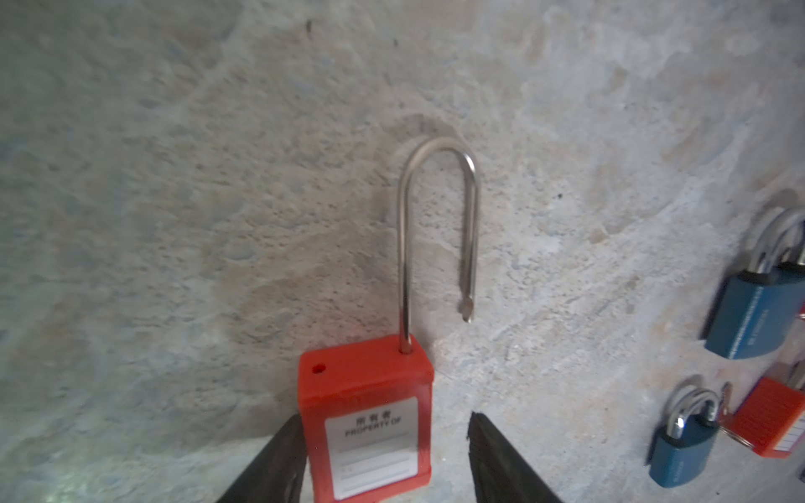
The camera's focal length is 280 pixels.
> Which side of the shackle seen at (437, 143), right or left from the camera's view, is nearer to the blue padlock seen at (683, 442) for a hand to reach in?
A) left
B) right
B
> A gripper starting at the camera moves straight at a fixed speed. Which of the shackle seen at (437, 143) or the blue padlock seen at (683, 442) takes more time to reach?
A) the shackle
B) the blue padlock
B
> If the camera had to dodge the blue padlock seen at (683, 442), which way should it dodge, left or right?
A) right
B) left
B
